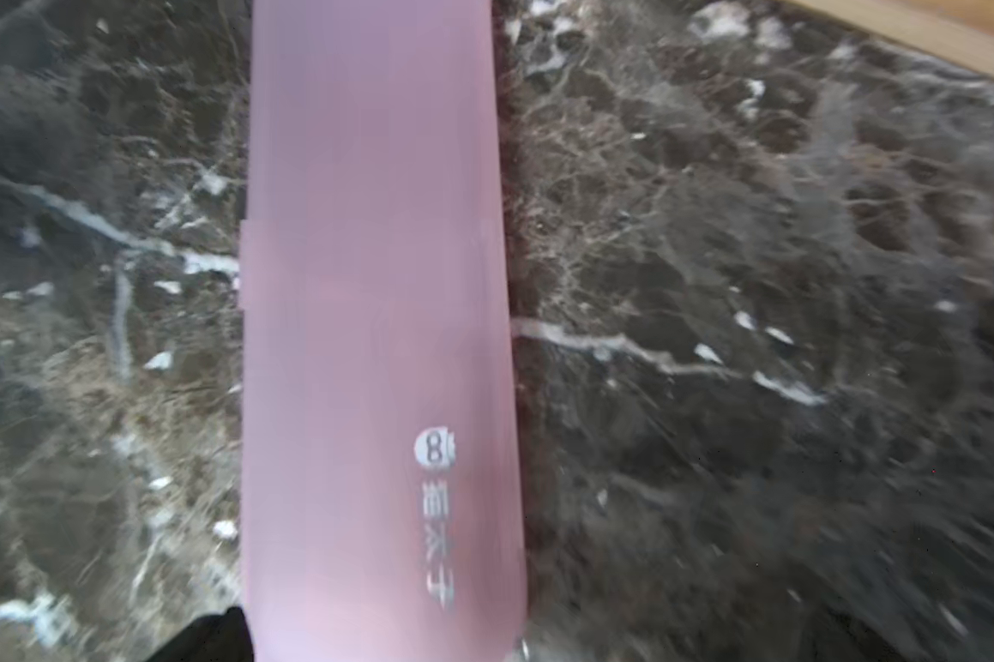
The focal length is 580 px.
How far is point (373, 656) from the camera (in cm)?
14.4
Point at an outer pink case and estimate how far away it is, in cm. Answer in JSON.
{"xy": [380, 471], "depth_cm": 15.1}
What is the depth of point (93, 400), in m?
0.189
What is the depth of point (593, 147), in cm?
17.4
